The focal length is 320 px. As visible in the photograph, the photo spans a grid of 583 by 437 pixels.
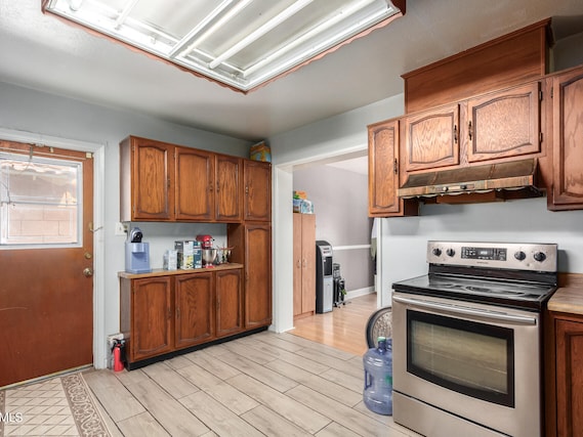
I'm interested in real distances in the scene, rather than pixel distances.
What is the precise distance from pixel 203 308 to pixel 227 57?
2514 mm

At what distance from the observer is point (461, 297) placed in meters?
1.93

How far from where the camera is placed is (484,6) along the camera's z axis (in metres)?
1.81

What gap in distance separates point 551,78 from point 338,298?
4.35 meters

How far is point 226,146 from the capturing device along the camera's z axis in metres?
4.14

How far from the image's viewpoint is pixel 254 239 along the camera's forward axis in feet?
13.0

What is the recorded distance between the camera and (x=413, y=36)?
2.07 meters

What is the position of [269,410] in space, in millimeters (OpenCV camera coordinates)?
(-159, 1395, 2324)

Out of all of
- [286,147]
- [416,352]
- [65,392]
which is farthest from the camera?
[286,147]

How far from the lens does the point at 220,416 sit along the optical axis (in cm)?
225

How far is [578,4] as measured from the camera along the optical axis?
1.83 m

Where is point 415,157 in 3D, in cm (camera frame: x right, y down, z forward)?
(93, -46, 247)

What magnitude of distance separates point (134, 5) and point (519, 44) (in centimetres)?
230

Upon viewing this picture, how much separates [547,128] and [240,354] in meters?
3.16

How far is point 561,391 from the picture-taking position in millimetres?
1655

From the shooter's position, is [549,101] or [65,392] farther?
[65,392]

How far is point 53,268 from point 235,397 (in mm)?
1953

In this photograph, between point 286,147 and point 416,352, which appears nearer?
point 416,352

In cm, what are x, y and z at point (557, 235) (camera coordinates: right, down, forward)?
(172, 11, 216)

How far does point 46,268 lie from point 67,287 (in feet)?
0.79

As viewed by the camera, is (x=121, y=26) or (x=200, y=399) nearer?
(x=121, y=26)

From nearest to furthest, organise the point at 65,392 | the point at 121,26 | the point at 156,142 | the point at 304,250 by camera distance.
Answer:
the point at 121,26 → the point at 65,392 → the point at 156,142 → the point at 304,250

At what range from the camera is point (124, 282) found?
10.0 feet
